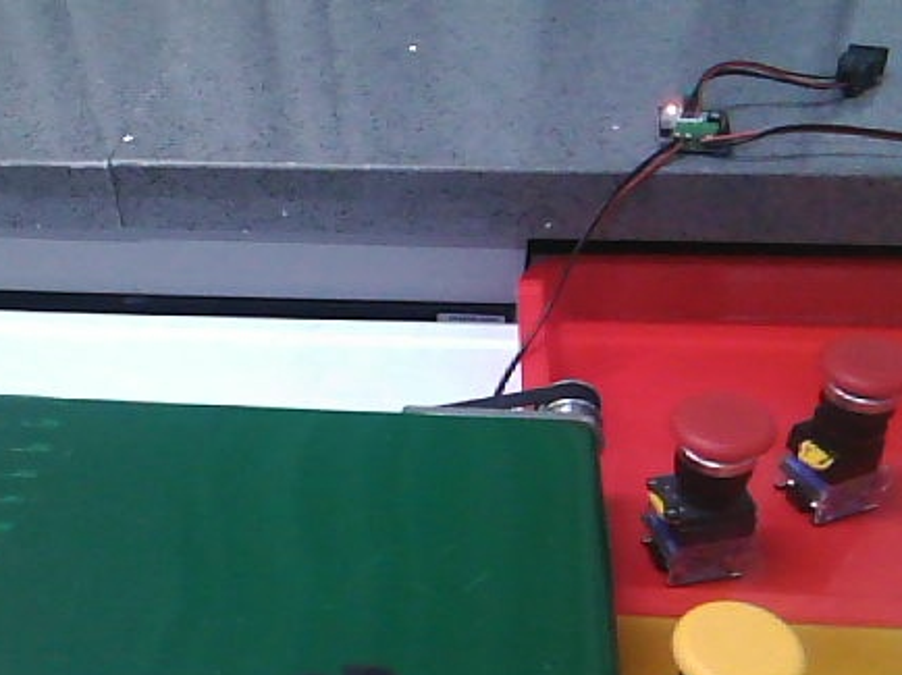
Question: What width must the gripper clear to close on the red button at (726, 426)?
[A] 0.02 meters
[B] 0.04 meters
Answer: B

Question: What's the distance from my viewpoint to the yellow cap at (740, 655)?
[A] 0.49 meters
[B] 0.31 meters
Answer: B

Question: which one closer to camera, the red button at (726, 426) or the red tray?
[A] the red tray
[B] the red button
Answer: B

